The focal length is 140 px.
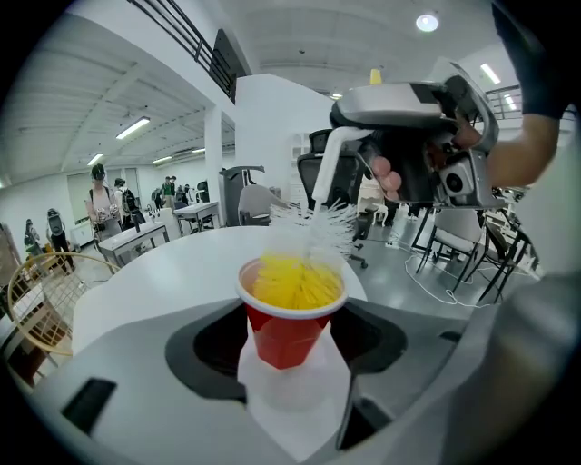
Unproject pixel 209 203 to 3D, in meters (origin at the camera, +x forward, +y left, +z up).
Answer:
(2.176, 1.409, 0.486)

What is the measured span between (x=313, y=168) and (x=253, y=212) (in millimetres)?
594

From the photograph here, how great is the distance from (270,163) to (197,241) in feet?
10.024

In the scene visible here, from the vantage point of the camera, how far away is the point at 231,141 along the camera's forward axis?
432.5 cm

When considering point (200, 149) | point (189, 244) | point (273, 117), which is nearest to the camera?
point (189, 244)

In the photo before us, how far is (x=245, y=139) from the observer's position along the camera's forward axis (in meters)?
2.785

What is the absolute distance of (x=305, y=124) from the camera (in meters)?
2.672

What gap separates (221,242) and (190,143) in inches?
237.44

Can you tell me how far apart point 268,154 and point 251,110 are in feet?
4.017

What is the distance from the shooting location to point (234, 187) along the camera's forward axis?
76.21 inches

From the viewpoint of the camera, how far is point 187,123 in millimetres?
2234

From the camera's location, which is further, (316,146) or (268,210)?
(268,210)

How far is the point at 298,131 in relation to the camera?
2.722m

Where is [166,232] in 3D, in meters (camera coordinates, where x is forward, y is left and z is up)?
(1.268, 1.423, -0.006)

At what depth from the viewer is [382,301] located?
0.915 metres

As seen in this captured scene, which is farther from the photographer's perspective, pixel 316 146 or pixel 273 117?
pixel 273 117

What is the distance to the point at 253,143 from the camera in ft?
9.250

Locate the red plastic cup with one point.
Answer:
(286, 331)
